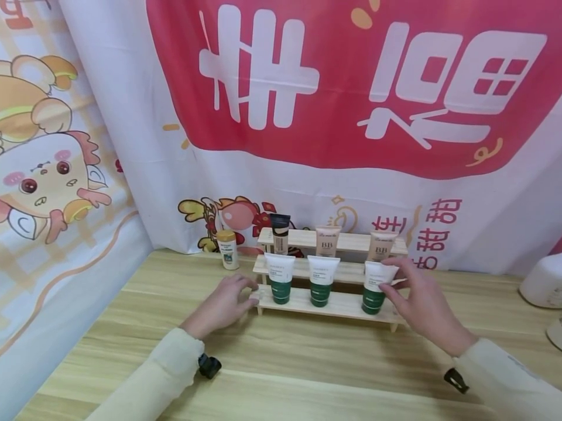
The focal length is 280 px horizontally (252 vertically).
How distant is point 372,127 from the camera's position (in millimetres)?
492

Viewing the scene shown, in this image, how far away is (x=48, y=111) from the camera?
1.485 feet

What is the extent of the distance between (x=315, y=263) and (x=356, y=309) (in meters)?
0.149

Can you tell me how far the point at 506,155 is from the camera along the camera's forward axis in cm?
49.8

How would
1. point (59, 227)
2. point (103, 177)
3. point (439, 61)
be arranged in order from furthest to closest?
point (103, 177), point (59, 227), point (439, 61)

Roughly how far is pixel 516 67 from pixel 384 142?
0.204 metres

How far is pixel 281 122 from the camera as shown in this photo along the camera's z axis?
1.619ft

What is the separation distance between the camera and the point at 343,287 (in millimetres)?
543

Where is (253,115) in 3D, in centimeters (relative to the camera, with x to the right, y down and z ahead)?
(-4.8, -18.6, 49.4)

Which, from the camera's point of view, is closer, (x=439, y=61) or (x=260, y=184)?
(x=439, y=61)

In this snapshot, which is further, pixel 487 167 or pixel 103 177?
pixel 103 177

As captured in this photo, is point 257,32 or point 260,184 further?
point 260,184

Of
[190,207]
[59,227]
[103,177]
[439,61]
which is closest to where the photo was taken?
[439,61]

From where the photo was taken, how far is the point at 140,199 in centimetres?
64.7

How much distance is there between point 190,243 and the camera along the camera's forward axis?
0.725 metres

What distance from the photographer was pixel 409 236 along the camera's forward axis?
636 millimetres

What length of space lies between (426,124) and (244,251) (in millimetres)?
488

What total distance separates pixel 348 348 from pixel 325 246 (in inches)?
8.12

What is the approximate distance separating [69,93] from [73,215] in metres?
0.235

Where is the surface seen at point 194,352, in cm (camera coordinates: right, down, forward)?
(-12.6, 23.0, 40.9)

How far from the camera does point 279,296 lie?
528mm

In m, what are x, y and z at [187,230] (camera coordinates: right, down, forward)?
(-0.235, 0.055, 0.702)

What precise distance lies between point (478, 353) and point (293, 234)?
0.357 meters
